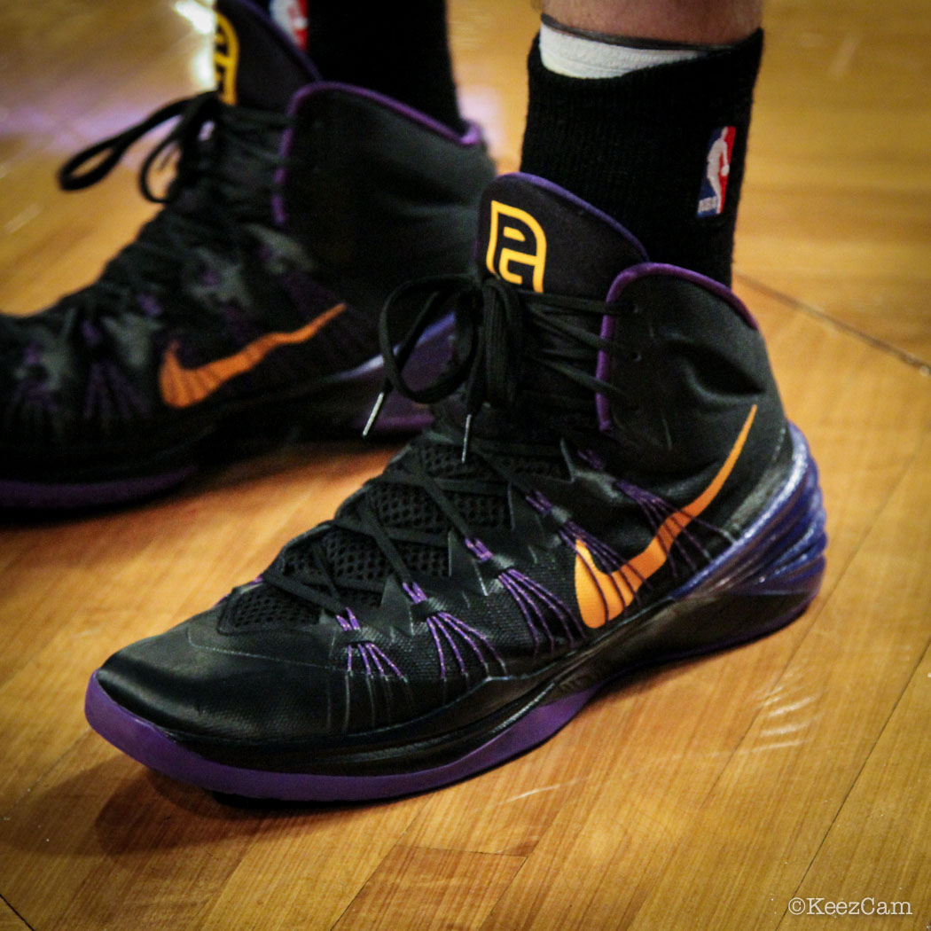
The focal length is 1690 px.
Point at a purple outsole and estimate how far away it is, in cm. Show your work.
Location: (304, 782)
Opposite edges: (92, 726), (558, 730)
Size in the image = √((558 - 92)² + (730 - 726)²) = 466 px
Real size ≈ 19.6 cm
Depth = focal length · real size / size in the image = 1690 · 19.6 / 466 = 71.1 cm
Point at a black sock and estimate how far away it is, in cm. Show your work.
Location: (651, 149)
Opposite edges: (529, 97), (740, 184)
Size in the image = √((740 - 529)² + (184 - 97)²) = 228 px
Real size ≈ 9.4 cm
Depth = focal length · real size / size in the image = 1690 · 9.4 / 228 = 69.7 cm
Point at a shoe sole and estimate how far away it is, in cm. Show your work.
Location: (621, 651)
Opposite edges: (152, 768), (822, 561)
Size in the image = √((822 - 152)² + (768 - 561)²) = 701 px
Real size ≈ 31.6 cm
Depth = focal length · real size / size in the image = 1690 · 31.6 / 701 = 76.2 cm
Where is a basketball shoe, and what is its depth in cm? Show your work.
Location: (500, 537)
Opposite edges: (182, 778), (757, 331)
Size in the image = √((757 - 182)² + (778 - 331)²) = 728 px
Real size ≈ 31.5 cm
Depth = focal length · real size / size in the image = 1690 · 31.5 / 728 = 73.1 cm
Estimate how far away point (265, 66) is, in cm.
88.5
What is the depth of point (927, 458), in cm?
89.8
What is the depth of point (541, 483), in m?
0.736
